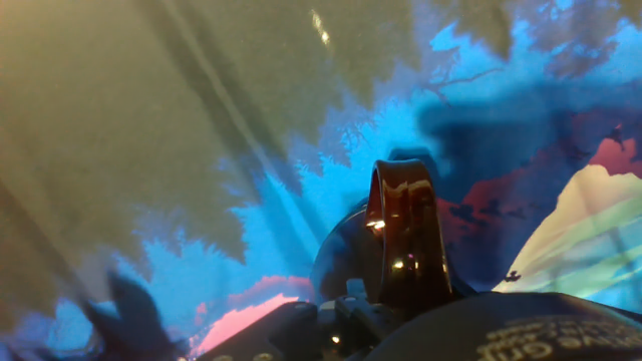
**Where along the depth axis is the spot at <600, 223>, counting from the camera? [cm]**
37 cm

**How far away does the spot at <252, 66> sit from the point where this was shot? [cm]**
36 cm

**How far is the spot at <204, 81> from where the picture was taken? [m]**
0.36 m

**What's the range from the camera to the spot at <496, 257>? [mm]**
383 mm

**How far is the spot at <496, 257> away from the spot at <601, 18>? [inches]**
8 in

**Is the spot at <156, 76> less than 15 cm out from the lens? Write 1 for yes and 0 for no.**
0

